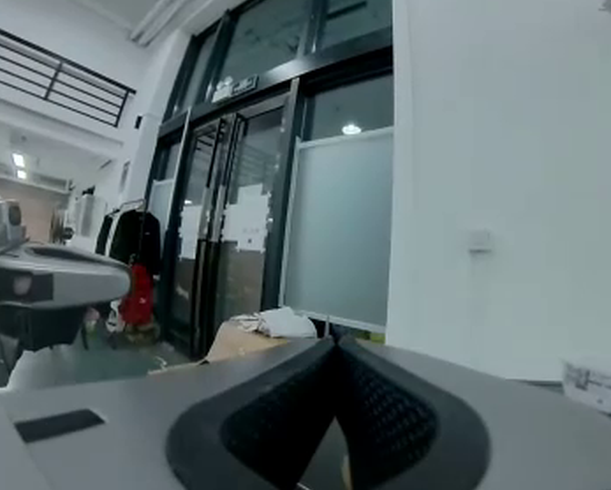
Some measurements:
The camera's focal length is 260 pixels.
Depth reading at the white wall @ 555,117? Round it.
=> That's 71 centimeters.
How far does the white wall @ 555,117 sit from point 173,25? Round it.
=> My estimate is 554 centimeters.
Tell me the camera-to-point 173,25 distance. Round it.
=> Its depth is about 358 centimeters.
